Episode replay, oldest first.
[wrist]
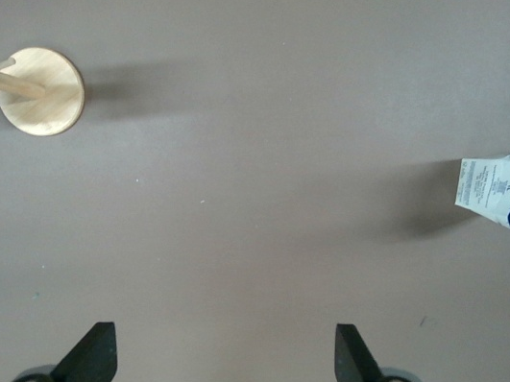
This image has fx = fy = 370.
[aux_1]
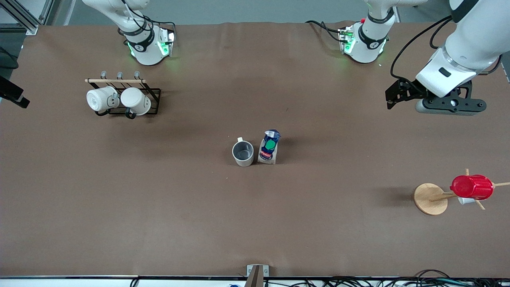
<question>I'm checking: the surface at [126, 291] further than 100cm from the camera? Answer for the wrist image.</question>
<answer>no</answer>
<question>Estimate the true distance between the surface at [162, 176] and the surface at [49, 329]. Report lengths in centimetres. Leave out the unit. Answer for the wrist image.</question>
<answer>31.8</answer>
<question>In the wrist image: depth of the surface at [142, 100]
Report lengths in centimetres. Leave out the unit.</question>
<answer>55.1</answer>
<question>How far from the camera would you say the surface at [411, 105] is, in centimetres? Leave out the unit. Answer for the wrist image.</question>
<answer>55.6</answer>
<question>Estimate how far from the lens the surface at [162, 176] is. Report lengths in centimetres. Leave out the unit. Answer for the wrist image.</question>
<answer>56.4</answer>
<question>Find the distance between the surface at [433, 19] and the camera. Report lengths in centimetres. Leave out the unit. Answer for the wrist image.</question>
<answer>54.2</answer>
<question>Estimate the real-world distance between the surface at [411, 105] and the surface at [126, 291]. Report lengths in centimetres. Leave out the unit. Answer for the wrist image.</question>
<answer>52.5</answer>
